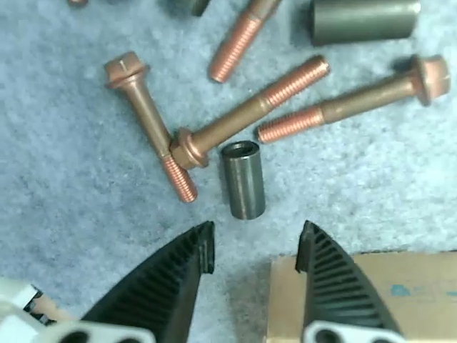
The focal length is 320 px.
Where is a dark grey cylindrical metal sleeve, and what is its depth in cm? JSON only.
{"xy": [243, 179], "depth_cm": 14.4}
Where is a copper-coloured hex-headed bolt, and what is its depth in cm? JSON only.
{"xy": [250, 111], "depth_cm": 13.5}
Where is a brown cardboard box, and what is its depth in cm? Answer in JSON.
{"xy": [420, 309], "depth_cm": 13.9}
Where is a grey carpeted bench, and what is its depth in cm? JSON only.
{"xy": [85, 235], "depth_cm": 19.2}
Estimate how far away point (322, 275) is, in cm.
9.6
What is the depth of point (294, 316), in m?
0.14
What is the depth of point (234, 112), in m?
0.14
